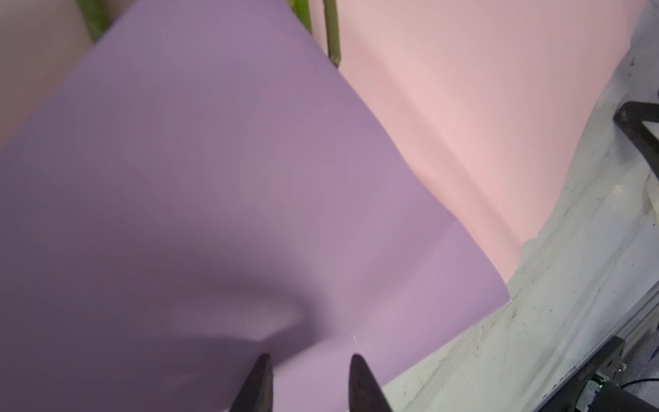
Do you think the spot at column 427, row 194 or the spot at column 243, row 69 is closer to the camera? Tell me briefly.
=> The spot at column 243, row 69 is closest.
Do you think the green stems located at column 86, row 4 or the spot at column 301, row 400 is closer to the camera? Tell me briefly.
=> The green stems located at column 86, row 4 is closest.
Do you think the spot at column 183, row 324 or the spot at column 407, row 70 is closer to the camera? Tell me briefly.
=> The spot at column 183, row 324 is closest.
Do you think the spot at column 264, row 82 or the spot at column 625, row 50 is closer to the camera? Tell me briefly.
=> The spot at column 264, row 82 is closest.
